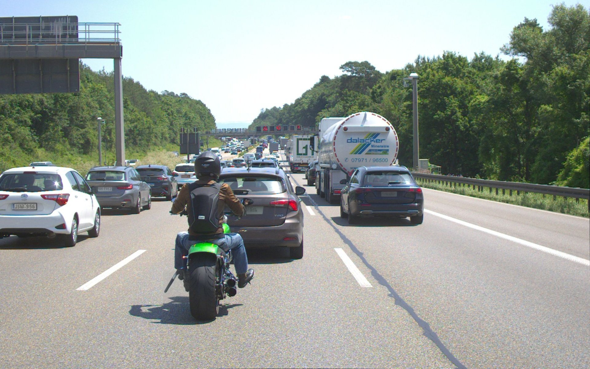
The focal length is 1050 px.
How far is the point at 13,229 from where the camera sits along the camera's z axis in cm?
1888

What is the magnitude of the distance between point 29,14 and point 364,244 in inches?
1562

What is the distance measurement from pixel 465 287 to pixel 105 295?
449 centimetres

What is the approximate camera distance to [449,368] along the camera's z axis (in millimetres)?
8059

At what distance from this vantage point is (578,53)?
7599cm

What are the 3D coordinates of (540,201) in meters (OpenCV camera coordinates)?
(8.79, 0.74, 37.50)

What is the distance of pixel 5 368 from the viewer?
7.95 m

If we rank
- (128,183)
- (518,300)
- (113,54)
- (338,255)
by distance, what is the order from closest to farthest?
(518,300) < (338,255) < (128,183) < (113,54)

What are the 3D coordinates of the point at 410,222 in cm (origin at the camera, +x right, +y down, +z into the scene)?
(304, 107, 2722)

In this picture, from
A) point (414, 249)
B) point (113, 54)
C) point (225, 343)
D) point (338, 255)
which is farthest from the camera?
point (113, 54)

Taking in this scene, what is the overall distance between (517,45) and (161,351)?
238 ft

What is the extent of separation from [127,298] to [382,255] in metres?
6.64

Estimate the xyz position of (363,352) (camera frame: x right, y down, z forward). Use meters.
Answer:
(0.59, 1.41, 8.70)

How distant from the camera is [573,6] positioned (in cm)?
7610

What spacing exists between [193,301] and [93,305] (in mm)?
2116

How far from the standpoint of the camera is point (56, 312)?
36.0ft

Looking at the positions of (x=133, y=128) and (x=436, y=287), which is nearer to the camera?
(x=436, y=287)

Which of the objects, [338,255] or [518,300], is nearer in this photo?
[518,300]

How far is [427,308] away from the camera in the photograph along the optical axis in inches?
450

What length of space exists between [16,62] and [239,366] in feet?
164

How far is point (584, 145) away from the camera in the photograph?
221ft

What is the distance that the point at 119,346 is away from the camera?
906cm

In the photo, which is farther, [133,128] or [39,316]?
[133,128]
